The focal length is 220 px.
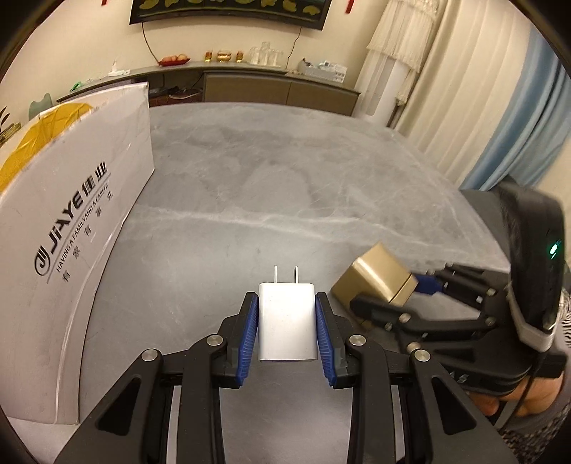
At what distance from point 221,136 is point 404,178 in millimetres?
361

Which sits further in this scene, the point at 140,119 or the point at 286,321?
the point at 140,119

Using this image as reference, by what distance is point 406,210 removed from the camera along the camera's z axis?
31.1 cm

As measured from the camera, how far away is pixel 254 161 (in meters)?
0.297

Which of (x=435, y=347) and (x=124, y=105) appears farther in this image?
(x=124, y=105)

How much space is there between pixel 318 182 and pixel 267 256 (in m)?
0.149

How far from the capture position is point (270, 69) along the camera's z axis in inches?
43.88

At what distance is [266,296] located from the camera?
0.365ft

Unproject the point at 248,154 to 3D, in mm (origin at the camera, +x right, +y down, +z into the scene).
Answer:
(-54, -130, 306)

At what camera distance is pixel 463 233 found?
0.326 meters

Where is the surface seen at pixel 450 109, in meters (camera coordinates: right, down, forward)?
(1.283, -1.029, 1.095)

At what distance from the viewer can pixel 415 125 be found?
4.777 ft

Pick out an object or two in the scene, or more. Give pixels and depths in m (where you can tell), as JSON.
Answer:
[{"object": "big white cardboard box", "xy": [75, 228]}, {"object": "small white charger plug", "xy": [287, 319], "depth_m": 0.107}, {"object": "grey stone table", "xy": [285, 185], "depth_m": 0.275}]

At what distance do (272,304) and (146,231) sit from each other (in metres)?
0.158

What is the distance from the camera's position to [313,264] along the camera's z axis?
207mm

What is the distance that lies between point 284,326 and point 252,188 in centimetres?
18.8

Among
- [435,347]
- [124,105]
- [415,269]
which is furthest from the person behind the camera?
[415,269]

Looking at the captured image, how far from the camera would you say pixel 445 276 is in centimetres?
14.9
